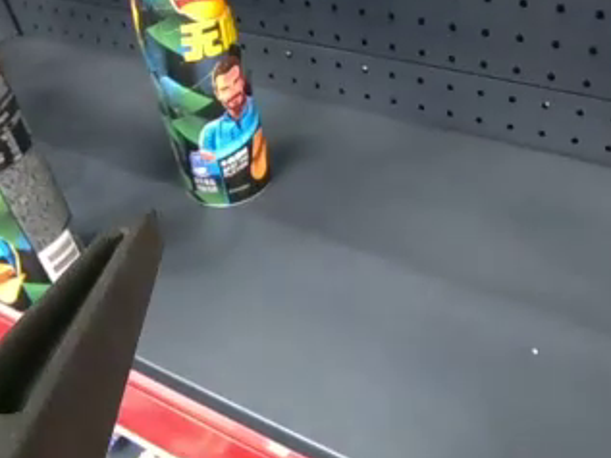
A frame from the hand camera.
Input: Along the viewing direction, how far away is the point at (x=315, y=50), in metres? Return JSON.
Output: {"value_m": 0.532}
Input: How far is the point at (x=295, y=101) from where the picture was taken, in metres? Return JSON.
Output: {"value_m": 0.561}
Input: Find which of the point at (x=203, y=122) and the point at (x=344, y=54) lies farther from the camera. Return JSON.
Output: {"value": "point at (x=344, y=54)"}
